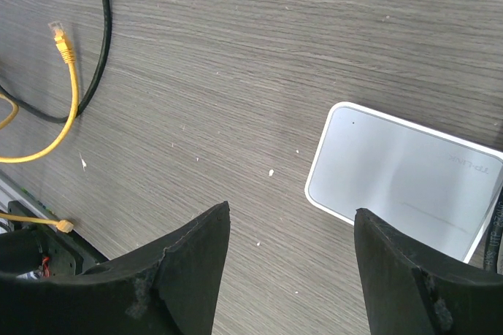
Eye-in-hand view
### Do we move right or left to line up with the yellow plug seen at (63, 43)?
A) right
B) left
B) left

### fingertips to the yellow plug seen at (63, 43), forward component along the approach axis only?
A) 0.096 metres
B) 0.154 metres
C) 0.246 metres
C) 0.246 metres

